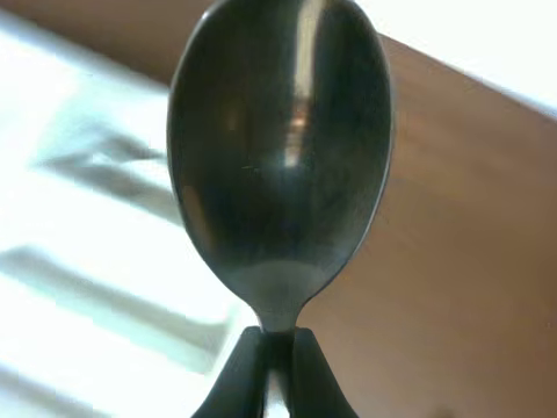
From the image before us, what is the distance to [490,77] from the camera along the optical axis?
1.411 feet

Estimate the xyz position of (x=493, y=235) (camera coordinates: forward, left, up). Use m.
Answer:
(0.391, -0.224, -0.027)

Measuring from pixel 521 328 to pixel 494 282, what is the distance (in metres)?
0.049

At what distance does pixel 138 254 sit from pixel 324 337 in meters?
0.199

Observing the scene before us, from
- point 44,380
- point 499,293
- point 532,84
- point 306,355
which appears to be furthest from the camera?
point 532,84

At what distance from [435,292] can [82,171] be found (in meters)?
0.377

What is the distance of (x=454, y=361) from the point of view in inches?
14.21

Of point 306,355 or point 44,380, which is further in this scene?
point 44,380

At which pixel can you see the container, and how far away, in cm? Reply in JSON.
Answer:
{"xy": [36, 245], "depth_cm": 36.6}

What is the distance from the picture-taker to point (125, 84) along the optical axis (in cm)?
36.7

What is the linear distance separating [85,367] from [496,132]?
1.600ft

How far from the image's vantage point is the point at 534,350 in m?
0.365

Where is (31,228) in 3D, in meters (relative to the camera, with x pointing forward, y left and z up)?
(0.367, 0.243, -0.019)

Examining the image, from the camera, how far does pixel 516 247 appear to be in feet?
1.273

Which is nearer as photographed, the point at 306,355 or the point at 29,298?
the point at 306,355

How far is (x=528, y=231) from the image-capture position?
0.393m

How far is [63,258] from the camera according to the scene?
0.367m

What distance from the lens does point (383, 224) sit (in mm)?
390

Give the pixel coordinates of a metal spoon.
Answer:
[279,164]
